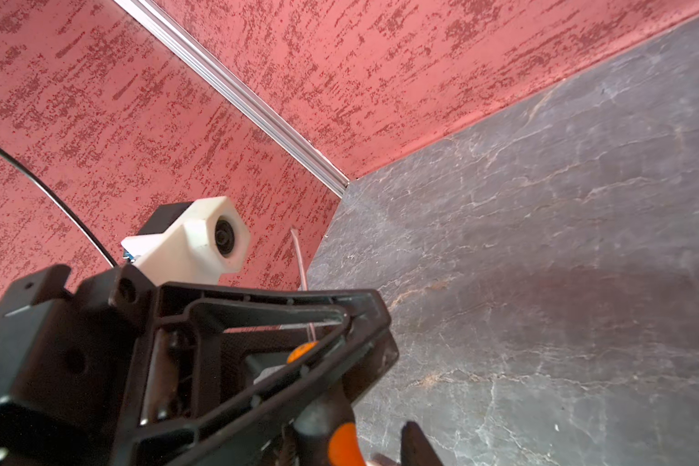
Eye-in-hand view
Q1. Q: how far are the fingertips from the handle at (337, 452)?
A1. Close to 1.3 centimeters.

